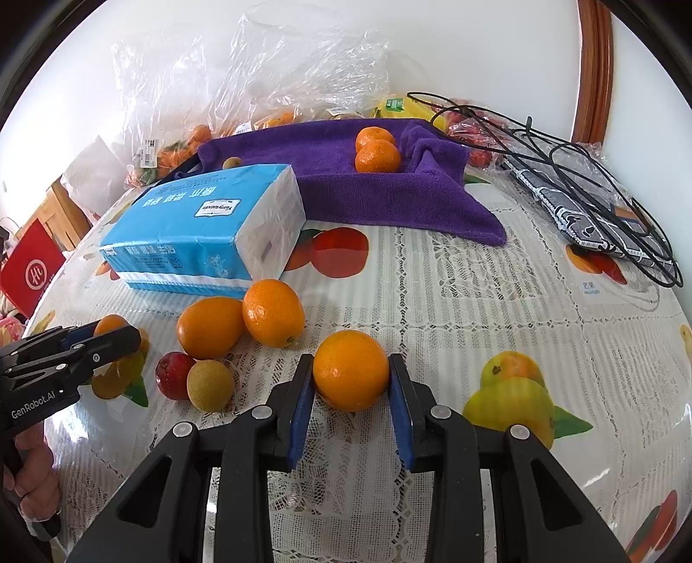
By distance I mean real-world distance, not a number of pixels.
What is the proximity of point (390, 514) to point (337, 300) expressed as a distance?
11.7cm

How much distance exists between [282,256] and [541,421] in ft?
0.598

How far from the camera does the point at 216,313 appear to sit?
0.126 meters

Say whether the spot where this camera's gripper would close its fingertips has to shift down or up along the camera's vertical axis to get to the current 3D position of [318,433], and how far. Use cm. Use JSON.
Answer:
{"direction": "down", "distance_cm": 2.5}

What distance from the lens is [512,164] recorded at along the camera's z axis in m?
0.249

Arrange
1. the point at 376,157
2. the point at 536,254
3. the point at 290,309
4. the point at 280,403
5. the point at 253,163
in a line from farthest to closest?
1. the point at 253,163
2. the point at 376,157
3. the point at 536,254
4. the point at 290,309
5. the point at 280,403

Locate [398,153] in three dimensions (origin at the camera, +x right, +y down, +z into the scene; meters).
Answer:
(0.044, -0.132, 0.223)

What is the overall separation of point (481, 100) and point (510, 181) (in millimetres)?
264

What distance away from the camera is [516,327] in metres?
0.134

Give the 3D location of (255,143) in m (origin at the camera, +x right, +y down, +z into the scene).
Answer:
(-0.147, -0.233, 0.345)

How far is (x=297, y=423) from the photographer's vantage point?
2.98 inches

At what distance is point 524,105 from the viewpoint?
33.8 centimetres

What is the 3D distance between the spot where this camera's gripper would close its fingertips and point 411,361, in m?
0.030

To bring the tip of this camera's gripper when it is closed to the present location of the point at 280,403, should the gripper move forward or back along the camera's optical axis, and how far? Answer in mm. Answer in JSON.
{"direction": "back", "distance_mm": 44}

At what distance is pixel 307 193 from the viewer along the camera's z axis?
196 millimetres

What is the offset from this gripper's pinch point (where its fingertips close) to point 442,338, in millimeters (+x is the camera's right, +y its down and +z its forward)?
(48, -13, 6)

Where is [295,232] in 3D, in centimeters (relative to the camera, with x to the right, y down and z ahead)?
(-4.1, -4.7, 19.2)

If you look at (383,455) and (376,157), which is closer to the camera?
(383,455)

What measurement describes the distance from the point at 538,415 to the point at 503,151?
264 millimetres

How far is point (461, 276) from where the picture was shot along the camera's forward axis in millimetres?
162

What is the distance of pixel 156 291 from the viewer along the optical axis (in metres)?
0.177

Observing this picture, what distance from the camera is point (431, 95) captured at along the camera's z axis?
14.29 inches

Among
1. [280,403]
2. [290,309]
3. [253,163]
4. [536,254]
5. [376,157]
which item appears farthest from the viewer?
[253,163]

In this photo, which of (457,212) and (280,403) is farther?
(457,212)

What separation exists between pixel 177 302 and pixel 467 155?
285 mm

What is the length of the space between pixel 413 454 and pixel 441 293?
0.108 m
